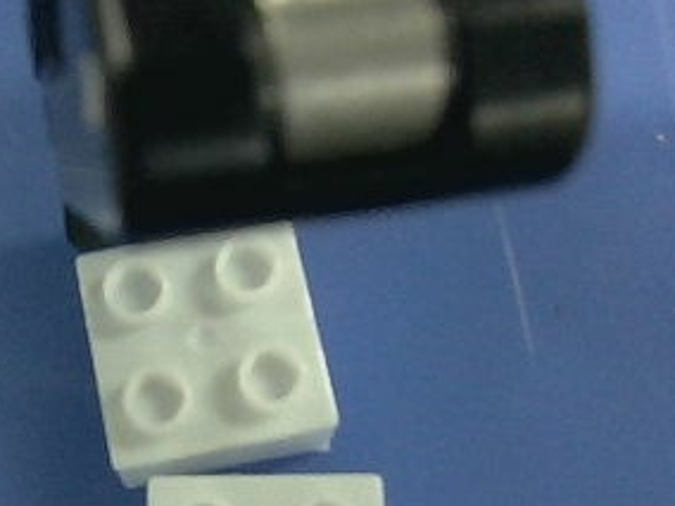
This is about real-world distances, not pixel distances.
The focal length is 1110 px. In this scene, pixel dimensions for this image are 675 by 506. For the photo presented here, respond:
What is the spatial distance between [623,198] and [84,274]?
0.090 m

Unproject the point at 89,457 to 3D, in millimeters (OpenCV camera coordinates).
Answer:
(-38, 32, 167)

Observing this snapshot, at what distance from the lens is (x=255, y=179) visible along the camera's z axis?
0.201 feet

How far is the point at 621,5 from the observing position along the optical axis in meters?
0.202

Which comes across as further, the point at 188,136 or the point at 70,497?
the point at 70,497

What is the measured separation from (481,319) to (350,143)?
12.2 centimetres

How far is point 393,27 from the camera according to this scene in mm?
62

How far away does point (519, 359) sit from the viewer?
0.586 feet

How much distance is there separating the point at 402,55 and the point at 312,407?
0.097 metres

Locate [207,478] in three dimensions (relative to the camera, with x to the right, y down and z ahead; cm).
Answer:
(-1.8, 3.1, 14.9)

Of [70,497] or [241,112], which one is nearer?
[241,112]

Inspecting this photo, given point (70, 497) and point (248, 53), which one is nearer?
point (248, 53)

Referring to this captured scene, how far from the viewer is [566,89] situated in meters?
0.063

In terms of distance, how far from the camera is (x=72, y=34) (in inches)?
2.48

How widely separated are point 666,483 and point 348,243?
0.061 m

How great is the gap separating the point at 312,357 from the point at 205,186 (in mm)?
96

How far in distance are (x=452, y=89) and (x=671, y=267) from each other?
0.133 m

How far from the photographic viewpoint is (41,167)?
182mm

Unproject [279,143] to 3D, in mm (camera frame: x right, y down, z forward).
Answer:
(-3, -6, 61)

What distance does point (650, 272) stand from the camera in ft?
0.609

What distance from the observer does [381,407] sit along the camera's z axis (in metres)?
0.174
